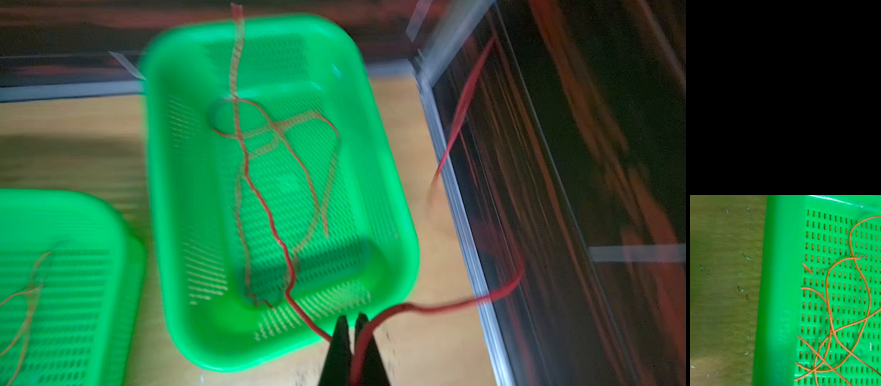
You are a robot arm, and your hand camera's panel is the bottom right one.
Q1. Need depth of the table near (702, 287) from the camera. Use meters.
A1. about 0.136 m

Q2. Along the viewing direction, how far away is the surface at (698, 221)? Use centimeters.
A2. about 14.3 cm

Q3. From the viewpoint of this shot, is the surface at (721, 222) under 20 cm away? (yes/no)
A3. yes

